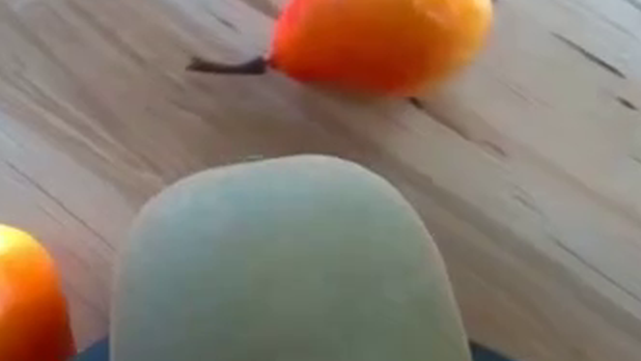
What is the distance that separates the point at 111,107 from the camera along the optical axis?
0.12 meters

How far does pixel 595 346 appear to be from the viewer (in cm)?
11.8

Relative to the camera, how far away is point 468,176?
0.398 ft

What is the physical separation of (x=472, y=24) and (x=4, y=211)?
8.9cm

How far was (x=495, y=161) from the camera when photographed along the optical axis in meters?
0.12

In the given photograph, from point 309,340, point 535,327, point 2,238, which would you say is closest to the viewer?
point 309,340

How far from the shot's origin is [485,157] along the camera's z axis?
0.402ft

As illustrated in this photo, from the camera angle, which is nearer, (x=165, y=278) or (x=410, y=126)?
(x=165, y=278)

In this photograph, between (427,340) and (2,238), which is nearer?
(427,340)

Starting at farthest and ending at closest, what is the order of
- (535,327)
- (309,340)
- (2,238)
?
(535,327) → (2,238) → (309,340)

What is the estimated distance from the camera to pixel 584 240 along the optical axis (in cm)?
12.1

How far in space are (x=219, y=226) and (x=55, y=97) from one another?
0.201 ft

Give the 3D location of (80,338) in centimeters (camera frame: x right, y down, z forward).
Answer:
(-4.5, 3.0, 11.0)

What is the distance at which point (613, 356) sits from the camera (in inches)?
4.63

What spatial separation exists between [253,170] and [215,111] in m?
0.04

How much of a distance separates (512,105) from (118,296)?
82 millimetres

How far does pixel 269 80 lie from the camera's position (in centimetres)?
12.2

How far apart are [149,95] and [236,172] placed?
0.05 meters

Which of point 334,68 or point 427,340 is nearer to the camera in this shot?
point 427,340

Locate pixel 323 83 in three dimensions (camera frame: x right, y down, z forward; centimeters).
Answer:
(0.0, -1.7, 11.6)

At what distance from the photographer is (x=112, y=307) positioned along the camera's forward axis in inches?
3.05

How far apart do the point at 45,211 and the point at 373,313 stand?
71mm

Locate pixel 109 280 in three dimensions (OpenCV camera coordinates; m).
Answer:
(-0.040, 0.019, 0.113)
